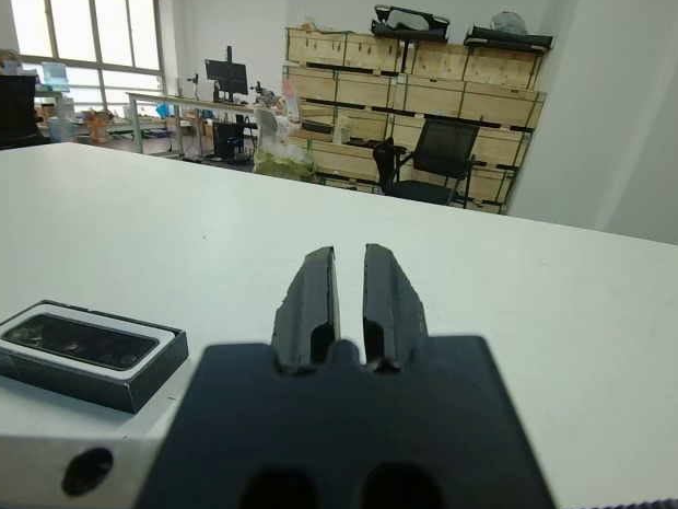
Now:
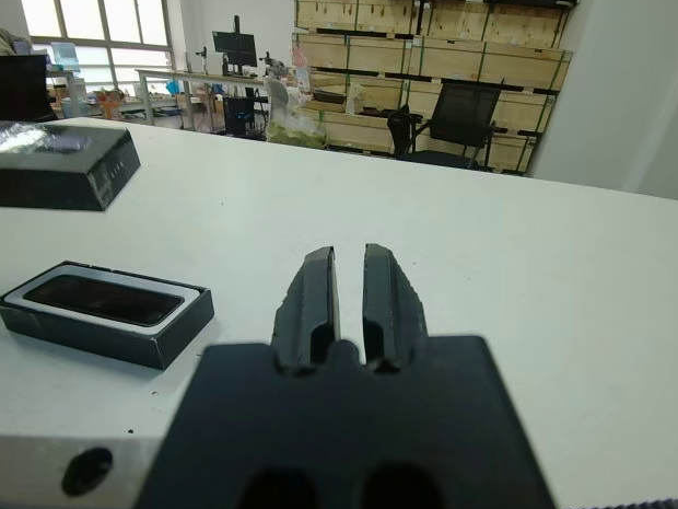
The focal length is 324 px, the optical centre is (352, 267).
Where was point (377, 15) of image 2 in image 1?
[364, 53]
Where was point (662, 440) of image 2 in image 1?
[609, 482]
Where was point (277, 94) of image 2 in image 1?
[266, 123]
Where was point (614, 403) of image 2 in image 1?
[566, 445]
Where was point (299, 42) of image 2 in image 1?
[289, 74]
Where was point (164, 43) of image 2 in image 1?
[156, 68]
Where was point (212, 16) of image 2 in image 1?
[205, 45]
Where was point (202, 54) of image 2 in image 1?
[194, 80]
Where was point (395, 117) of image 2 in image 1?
[380, 149]
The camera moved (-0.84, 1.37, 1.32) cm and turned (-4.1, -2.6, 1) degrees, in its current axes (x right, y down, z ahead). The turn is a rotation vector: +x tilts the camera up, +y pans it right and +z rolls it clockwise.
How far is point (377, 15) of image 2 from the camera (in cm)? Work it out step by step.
In image 1: (364, 53)
Lens distortion: small
With the camera's turn undone = (364, 53) rotated by (4.1, 2.6, -1) degrees = (376, 17)
Parallax in y = 17 - 15 = 2 px, too small to triangulate
Depth by eye ~ 264.7 cm
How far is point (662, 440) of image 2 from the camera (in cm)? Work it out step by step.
In image 1: (609, 482)
Lens distortion: too large to triangulate
Depth by eye ~ 15.7 cm
